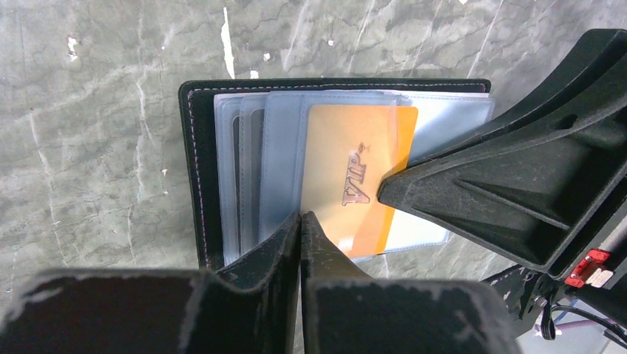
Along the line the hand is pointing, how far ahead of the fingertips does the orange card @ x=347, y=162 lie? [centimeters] 2.0 cm.
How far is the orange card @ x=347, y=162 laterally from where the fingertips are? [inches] Right by 0.9 in.
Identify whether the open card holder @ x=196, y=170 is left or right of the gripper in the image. Left.
